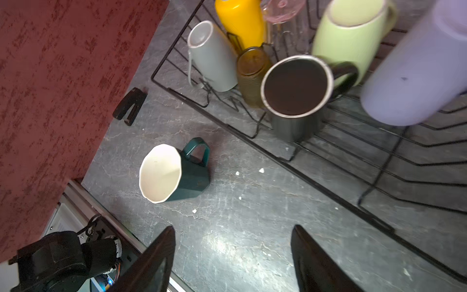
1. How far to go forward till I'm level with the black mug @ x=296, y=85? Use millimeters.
141 millimeters
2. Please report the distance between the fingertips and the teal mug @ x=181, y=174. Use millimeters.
157 millimeters
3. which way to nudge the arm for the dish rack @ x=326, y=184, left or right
right
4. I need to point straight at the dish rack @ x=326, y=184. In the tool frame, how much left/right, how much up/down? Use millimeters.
152 millimeters right and 85 millimeters down
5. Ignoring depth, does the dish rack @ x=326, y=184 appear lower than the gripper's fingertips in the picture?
no
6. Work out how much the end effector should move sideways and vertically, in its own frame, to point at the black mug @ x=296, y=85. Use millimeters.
77 millimeters right and 58 millimeters up
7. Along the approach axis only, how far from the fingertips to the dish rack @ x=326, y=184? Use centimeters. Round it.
15 centimeters
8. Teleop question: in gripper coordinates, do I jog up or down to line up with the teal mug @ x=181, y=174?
down
